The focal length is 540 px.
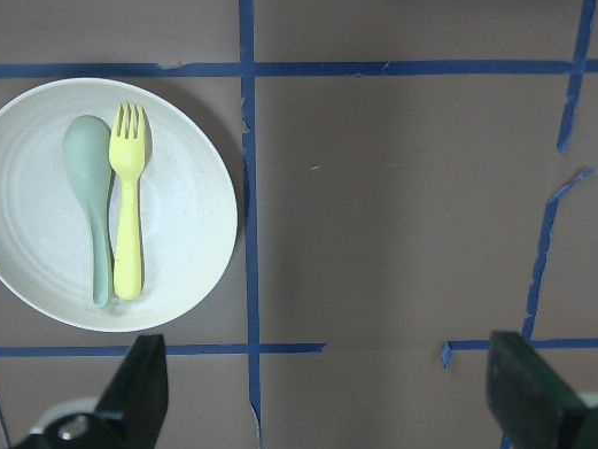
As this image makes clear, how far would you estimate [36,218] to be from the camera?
0.414m

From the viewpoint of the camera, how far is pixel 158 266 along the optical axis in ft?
1.423

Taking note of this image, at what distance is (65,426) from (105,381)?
420 millimetres

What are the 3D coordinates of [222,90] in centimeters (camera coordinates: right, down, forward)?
(-5.6, -9.8, 38.9)

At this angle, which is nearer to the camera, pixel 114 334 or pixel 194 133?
pixel 194 133

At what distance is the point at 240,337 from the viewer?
1.536 ft

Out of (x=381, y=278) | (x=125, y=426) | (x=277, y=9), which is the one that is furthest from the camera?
(x=381, y=278)

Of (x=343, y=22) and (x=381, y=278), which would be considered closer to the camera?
(x=343, y=22)

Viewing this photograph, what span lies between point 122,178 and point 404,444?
1.178 feet

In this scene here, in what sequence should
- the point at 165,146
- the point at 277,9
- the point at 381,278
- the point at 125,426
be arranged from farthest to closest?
the point at 381,278 → the point at 165,146 → the point at 277,9 → the point at 125,426

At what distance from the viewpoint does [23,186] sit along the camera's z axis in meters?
0.404

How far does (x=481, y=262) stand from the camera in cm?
44.8

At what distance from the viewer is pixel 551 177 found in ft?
1.385

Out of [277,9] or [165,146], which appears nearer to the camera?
[277,9]

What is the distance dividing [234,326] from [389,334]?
0.135m

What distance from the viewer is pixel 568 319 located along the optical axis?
0.472m

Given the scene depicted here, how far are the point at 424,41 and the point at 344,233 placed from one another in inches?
6.14

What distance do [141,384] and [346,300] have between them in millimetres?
346

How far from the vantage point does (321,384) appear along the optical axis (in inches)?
19.26

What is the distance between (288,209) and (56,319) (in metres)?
0.204

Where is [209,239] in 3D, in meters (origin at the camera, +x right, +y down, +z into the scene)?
(-0.070, 0.012, 0.418)

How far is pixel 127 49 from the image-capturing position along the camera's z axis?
377 mm

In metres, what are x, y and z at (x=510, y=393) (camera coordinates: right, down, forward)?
(0.051, 0.041, 0.131)
